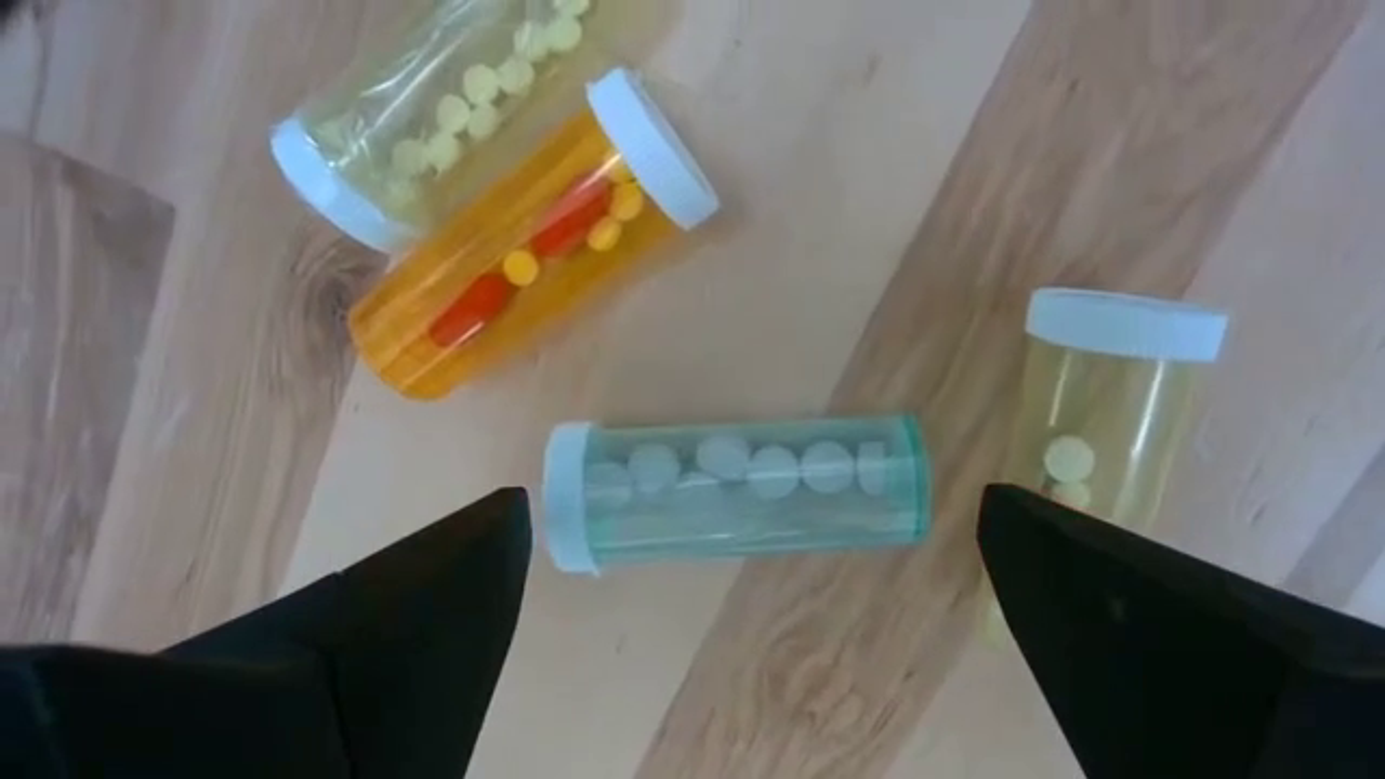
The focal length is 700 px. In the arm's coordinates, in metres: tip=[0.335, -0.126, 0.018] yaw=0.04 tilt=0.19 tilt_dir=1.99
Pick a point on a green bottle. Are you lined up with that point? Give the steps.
Green bottle: at (736, 492)
Where the gripper would land: (762, 501)
Offset right in the picture ≈ -0.004 m
Offset up in the picture ≈ 0.001 m
Picture right, in the arm's axes = (cos(yaw), sin(yaw)) = (cos(0.04), sin(0.04)) = (0.999, 0.040)
Picture up, in the arm's axes = (-sin(yaw), cos(yaw)) = (-0.040, 0.999)
Move = offset right · picture right + offset up · picture up = -0.004 · (0.999, 0.040) + 0.001 · (-0.040, 0.999) = (-0.004, 0.001) m
New position = tip + move = (0.335, -0.126) + (-0.004, 0.001) = (0.331, -0.125) m
Distance to move = √((-0.004)² + 0.001²) = 0.004 m
Lined up (within 0.02 m)? 0.004 < 0.02, so yes
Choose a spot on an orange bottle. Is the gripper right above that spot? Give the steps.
Orange bottle: at (531, 256)
Where the gripper would land: (762, 501)
Offset right in the picture ≈ -0.040 m
Offset up in the picture ≈ 0.041 m
Picture right, in the arm's axes = (cos(yaw), sin(yaw)) = (cos(0.04), sin(0.04)) = (0.999, 0.040)
Picture up, in the arm's axes = (-sin(yaw), cos(yaw)) = (-0.040, 0.999)
Move = offset right · picture right + offset up · picture up = -0.040 · (0.999, 0.040) + 0.041 · (-0.040, 0.999) = (-0.042, 0.039) m
New position = tip + move = (0.335, -0.126) + (-0.042, 0.039) = (0.293, -0.087) m
Distance to move = √((-0.042)² + 0.039²) = 0.057 m
Lined up (within 0.02 m)? 0.057 ≥ 0.02, so no
